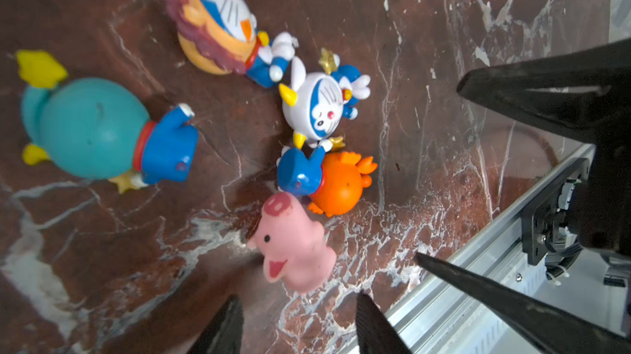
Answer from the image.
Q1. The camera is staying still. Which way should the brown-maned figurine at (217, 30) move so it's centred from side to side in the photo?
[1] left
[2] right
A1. 2

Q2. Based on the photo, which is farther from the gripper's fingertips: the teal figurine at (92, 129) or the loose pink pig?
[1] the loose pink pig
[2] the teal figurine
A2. 2

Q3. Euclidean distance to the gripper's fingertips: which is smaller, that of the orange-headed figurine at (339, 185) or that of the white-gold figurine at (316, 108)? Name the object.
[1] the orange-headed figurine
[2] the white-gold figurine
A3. 1

